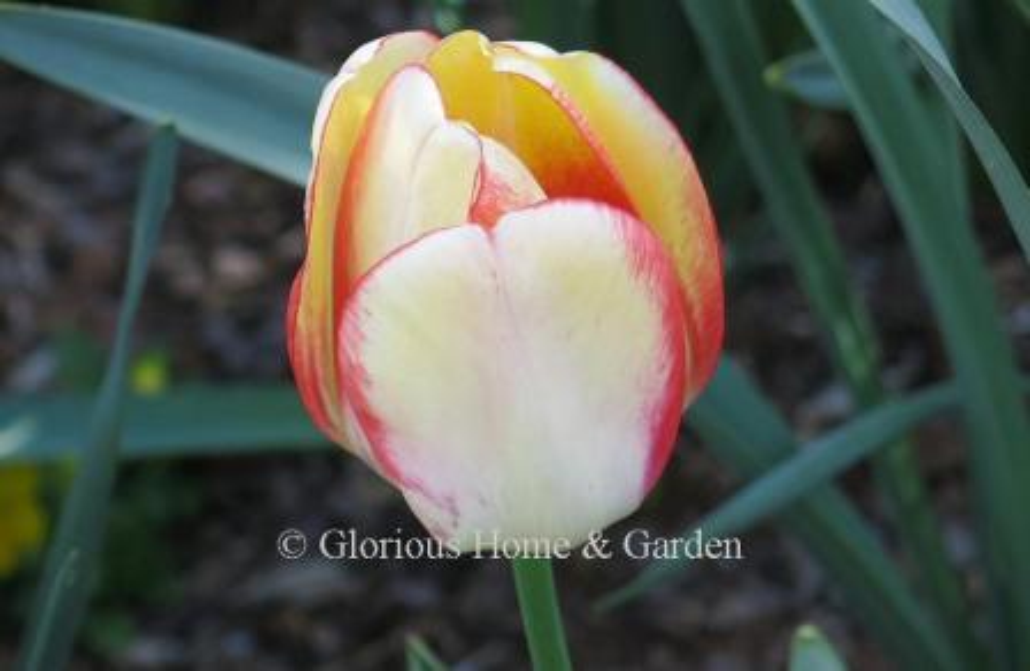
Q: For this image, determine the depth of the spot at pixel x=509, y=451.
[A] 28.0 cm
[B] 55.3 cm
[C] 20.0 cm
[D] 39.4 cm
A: [D] 39.4 cm
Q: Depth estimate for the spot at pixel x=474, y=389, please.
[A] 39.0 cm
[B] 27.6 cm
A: [A] 39.0 cm
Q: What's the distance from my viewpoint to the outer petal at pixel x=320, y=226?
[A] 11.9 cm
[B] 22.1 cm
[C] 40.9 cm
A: [C] 40.9 cm
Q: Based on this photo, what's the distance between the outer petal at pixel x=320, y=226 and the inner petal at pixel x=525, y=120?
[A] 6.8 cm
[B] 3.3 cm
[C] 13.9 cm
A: [B] 3.3 cm
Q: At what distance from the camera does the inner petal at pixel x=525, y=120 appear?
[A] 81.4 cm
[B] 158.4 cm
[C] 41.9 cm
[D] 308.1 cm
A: [C] 41.9 cm
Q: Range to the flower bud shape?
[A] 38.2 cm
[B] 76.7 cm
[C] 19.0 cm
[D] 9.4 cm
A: [A] 38.2 cm
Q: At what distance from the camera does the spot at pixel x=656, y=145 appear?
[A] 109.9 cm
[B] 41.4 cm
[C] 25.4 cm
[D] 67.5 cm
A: [B] 41.4 cm
